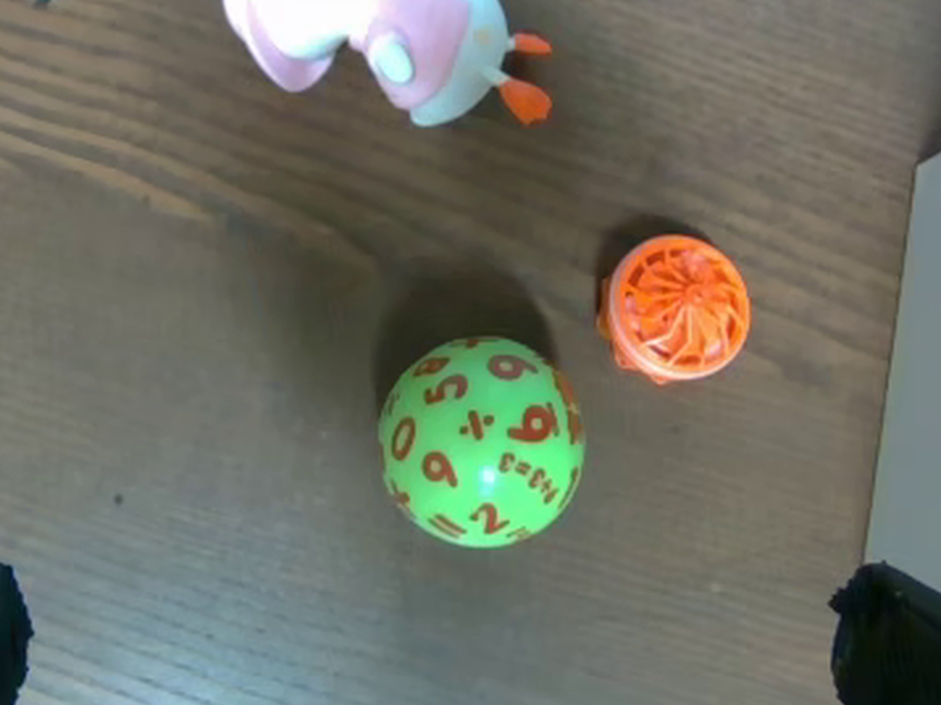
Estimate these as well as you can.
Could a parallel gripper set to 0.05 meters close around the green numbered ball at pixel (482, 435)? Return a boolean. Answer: false
